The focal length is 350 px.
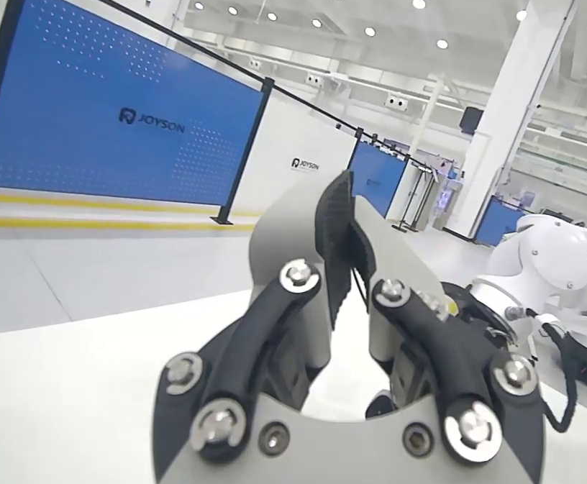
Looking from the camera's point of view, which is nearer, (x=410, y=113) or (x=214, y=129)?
(x=214, y=129)

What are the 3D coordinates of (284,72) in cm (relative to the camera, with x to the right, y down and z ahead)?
(-17.8, -288.4, 566.0)

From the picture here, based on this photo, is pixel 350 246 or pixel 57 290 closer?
pixel 350 246

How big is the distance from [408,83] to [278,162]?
3.613m

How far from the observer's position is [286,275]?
91 millimetres

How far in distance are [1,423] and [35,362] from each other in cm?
7.3

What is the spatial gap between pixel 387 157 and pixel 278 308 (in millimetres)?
3999

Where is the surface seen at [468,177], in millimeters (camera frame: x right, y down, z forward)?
(2149, -781, 3941)

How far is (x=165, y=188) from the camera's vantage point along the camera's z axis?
2.259m

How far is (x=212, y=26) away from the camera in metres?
5.884

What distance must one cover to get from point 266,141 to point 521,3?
418.5 centimetres

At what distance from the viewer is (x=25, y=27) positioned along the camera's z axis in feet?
4.710

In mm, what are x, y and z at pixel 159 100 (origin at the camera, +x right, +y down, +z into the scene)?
(-758, -797, 1960)

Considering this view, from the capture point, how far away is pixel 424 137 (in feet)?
17.191

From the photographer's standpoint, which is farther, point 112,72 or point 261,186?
point 261,186

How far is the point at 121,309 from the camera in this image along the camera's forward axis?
1423mm

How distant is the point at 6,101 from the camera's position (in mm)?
1536

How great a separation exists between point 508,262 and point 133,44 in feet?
6.656

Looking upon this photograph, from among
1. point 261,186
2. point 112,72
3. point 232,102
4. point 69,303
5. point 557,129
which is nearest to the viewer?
point 69,303

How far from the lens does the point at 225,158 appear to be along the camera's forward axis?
8.052 ft

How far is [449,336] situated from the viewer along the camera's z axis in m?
0.077

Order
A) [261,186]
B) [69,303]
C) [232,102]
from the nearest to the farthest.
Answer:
1. [69,303]
2. [232,102]
3. [261,186]

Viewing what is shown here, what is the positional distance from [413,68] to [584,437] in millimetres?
5769
